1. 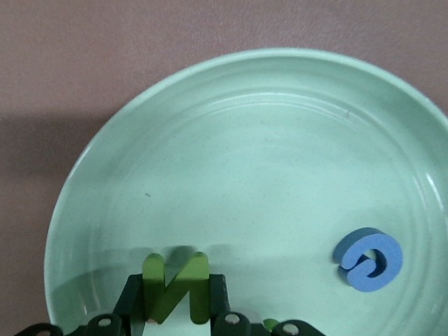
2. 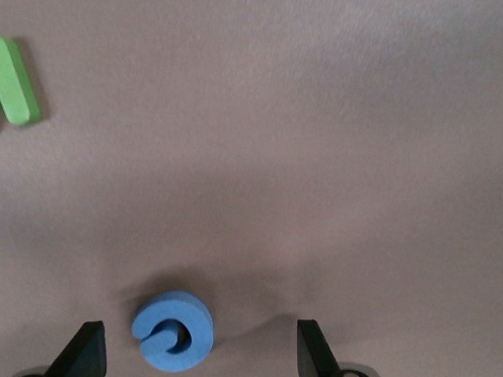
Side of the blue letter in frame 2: left.
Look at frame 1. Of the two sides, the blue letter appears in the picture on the right.
